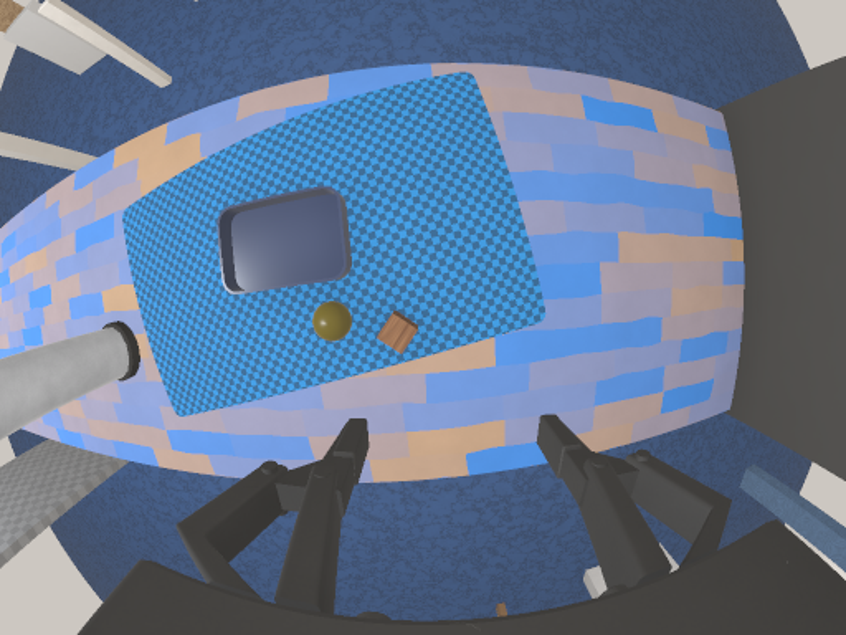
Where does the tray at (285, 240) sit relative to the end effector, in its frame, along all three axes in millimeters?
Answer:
Left by 170 mm, up by 89 mm, forward by 256 mm
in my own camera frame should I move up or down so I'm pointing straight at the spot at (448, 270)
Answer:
Up
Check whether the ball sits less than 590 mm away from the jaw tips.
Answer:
Yes
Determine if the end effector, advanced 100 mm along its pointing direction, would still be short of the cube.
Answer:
Yes
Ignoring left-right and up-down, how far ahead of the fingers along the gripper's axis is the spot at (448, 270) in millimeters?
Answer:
~265 mm
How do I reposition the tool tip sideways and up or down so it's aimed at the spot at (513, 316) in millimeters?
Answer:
Right by 90 mm, up by 1 mm
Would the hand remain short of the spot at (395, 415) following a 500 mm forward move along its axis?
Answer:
No
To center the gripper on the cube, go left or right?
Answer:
Left
